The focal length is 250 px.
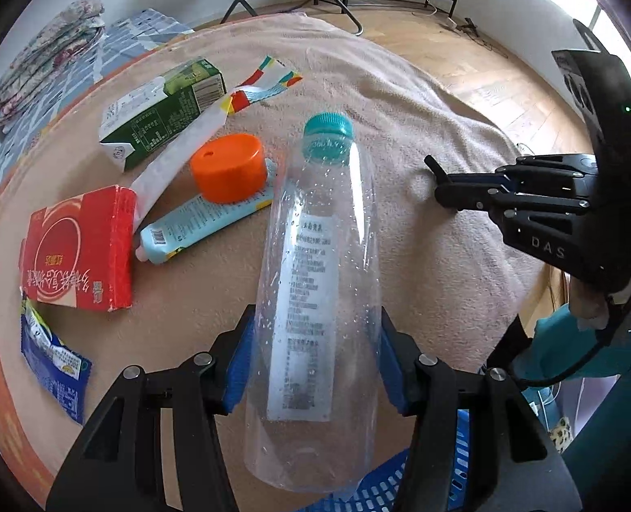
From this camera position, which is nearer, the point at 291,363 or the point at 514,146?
the point at 291,363

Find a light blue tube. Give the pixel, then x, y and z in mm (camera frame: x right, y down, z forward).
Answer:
[202, 223], at (-66, -19, 134)

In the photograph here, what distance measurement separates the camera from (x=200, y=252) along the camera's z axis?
13.8 centimetres

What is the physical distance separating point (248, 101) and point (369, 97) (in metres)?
0.125

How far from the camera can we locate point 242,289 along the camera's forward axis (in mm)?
134

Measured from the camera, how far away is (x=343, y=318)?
8.8 cm

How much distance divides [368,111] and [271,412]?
8.94 inches

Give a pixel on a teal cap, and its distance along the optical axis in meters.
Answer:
(328, 128), 0.120 meters

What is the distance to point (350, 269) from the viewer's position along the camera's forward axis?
0.311 ft

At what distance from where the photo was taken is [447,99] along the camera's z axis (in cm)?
22.7

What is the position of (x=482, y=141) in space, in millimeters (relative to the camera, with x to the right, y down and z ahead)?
(174, -117, 197)

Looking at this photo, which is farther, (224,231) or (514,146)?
(514,146)

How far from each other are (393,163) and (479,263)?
0.100 metres

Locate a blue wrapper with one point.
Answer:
(53,364)

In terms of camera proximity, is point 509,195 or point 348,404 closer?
point 348,404

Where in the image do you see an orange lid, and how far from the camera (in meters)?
[227,168], 0.124 meters

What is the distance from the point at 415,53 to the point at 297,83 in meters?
1.163

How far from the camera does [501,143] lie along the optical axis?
0.199 m

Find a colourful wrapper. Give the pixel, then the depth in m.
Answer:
(268,81), 0.151 m

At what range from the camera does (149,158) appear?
15.8cm

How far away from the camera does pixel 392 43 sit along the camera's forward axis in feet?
2.831

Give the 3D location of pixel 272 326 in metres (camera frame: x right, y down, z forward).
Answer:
(-0.015, 0.025, 0.084)

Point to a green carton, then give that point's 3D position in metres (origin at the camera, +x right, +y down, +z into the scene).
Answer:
(162, 113), at (-0.112, -0.104, 0.136)
